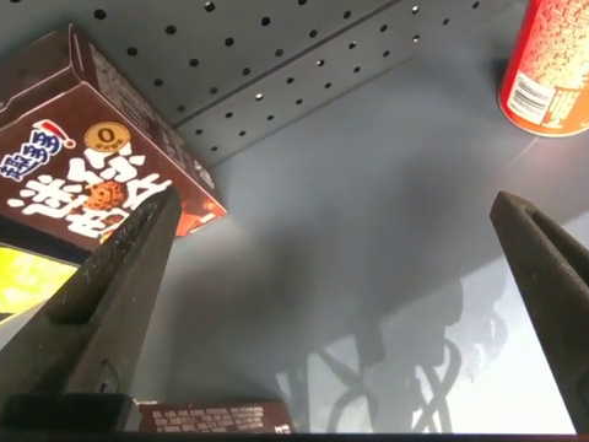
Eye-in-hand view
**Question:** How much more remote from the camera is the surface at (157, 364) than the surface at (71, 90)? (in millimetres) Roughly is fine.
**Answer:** ~95 millimeters

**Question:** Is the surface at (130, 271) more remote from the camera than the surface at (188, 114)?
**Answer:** Nope

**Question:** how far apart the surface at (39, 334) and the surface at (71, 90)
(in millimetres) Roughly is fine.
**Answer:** ~138 millimeters

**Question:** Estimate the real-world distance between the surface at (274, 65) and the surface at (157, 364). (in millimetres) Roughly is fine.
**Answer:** ~212 millimeters

